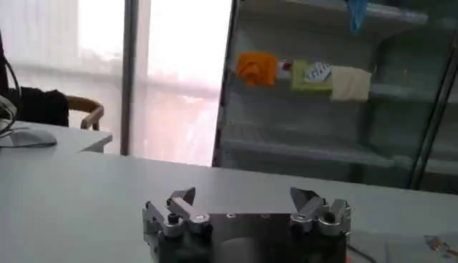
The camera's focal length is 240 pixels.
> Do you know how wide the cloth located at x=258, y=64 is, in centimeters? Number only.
18.2
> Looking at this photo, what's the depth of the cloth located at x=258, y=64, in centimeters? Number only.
108.0
